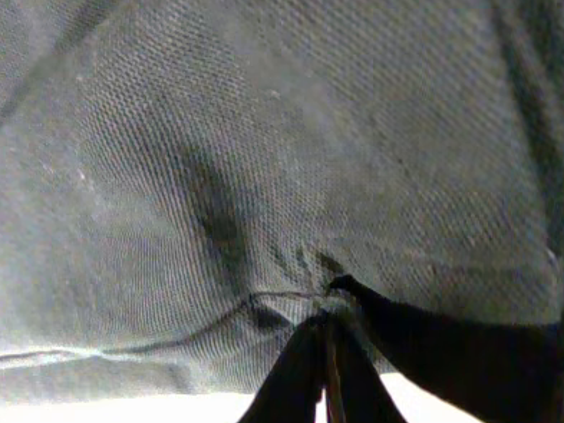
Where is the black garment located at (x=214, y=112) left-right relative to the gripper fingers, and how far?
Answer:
18 mm to the left
